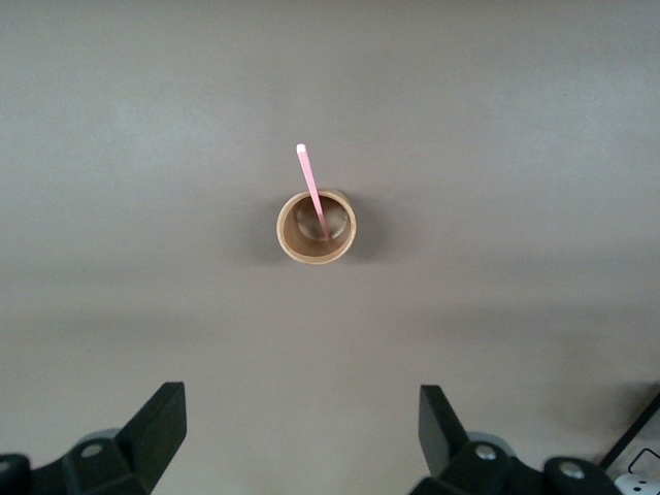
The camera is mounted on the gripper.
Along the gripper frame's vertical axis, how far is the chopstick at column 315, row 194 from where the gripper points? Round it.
9 centimetres up.
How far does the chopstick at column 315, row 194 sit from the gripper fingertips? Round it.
26 centimetres.
